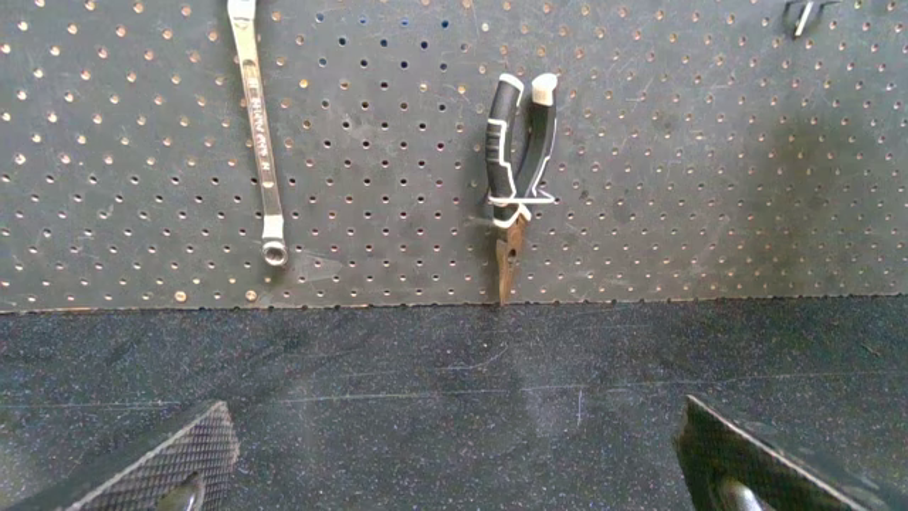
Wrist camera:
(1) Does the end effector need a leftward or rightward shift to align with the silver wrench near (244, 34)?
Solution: left
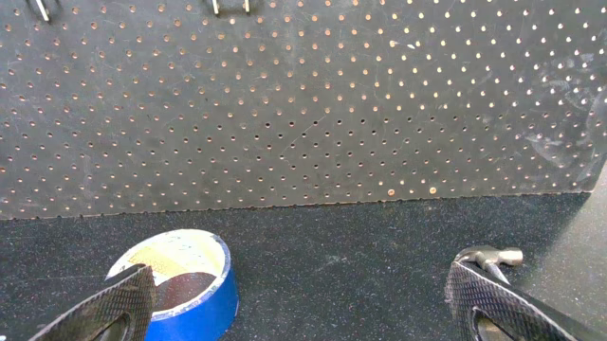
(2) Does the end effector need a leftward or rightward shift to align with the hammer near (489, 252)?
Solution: right
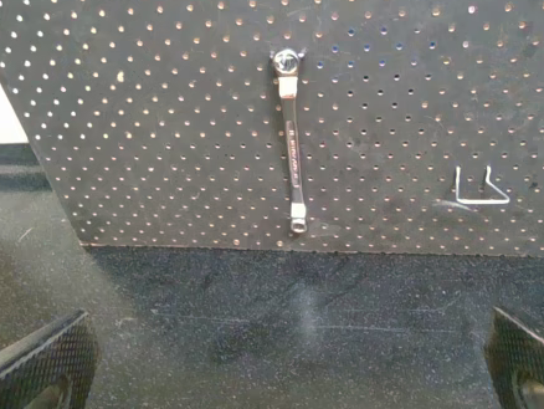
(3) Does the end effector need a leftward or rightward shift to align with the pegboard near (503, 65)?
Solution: right
